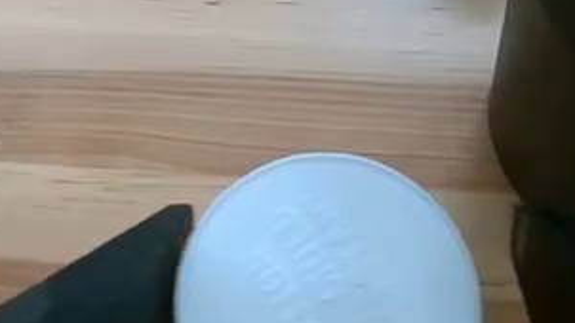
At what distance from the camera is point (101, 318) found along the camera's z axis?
70 millimetres

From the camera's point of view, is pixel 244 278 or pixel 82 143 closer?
pixel 244 278

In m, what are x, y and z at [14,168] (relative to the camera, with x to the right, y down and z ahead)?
(-0.076, 0.002, 0.175)

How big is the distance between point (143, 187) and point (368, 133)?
0.065 m

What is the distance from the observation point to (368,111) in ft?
0.600

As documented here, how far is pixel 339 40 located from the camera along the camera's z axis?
19.3cm

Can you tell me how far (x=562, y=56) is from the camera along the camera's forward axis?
10.8 cm

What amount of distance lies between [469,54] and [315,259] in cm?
12.0

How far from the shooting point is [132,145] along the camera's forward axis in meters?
0.178

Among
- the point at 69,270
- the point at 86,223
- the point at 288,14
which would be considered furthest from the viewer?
the point at 288,14

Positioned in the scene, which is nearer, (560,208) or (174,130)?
(560,208)

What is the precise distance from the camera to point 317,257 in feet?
0.310

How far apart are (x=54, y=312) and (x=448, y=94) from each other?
0.469 ft

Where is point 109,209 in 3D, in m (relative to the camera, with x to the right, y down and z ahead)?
(-0.048, 0.013, 0.170)

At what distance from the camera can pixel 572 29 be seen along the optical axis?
0.098 metres

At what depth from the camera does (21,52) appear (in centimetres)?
19.0

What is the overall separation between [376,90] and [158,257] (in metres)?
0.114
